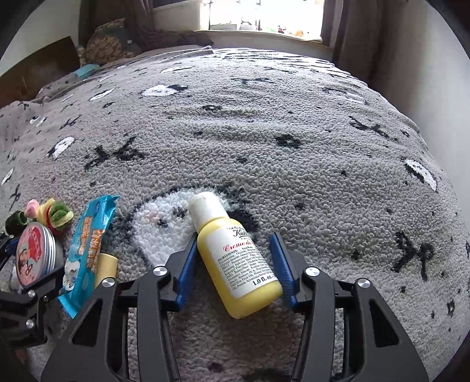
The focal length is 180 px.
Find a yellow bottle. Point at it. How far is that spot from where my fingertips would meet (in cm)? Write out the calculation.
Where the fingertips would meet: at (235, 243), depth: about 12.9 cm
Yellow bottle: at (247, 285), depth: about 7.5 cm
Ahead = object depth - fingertip depth = 7.5 - 12.9 = -5.4 cm
Right of the fingertips: about 0.5 cm
Down from the fingertips: about 0.6 cm
Total distance = sqrt(ahead^2 + right^2 + down^2) = sqrt((-5.4)^2 + 0.5^2 + 0.6^2) = 5.5 cm
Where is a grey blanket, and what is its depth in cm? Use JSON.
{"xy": [304, 153], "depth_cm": 17.5}
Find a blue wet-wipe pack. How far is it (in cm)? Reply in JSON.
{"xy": [95, 220], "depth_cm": 10.1}
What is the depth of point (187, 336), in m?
0.080
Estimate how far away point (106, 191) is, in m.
0.144
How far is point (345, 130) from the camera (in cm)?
21.2
